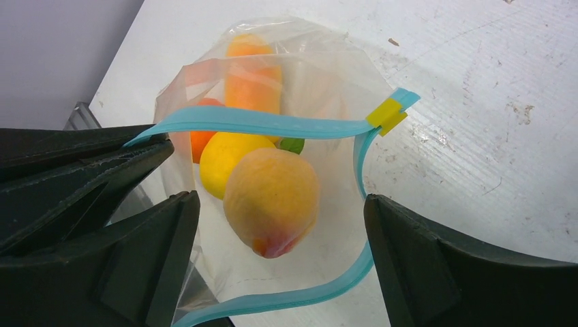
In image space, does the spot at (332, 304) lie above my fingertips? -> no
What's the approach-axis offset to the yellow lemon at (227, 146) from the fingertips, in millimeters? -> ~99 mm
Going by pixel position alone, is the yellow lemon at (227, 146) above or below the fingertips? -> above
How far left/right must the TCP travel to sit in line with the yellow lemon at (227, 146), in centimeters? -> 4.9 cm to the left
